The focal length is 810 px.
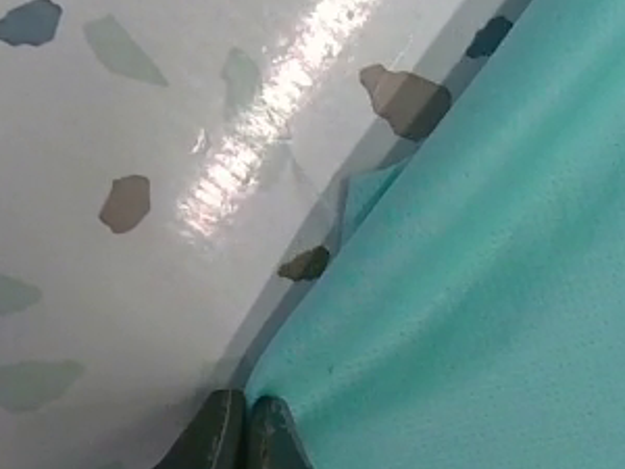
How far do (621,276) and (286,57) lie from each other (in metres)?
0.081

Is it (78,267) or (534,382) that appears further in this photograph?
(534,382)

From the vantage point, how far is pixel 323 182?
0.149m

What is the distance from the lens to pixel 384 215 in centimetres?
14.6

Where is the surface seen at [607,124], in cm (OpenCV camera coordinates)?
(5.7, -2.1, 15.8)

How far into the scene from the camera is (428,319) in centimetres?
15.3

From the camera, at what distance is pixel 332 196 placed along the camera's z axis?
0.150m

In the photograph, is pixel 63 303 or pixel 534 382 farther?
pixel 534 382

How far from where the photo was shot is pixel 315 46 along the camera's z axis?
0.469 ft

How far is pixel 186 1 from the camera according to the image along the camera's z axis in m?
0.133

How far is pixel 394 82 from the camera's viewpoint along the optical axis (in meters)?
0.150

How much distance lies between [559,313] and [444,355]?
26mm

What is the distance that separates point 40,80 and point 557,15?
0.298ft

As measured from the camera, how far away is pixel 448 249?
15.1cm

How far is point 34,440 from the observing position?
13.7cm

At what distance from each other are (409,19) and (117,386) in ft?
0.274

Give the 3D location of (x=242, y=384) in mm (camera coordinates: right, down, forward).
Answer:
(-13, 28, 150)

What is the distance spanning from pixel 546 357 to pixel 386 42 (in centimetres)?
7.0

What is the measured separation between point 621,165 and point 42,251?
0.110 meters

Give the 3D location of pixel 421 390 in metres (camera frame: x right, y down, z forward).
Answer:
(0.021, 0.030, 0.156)
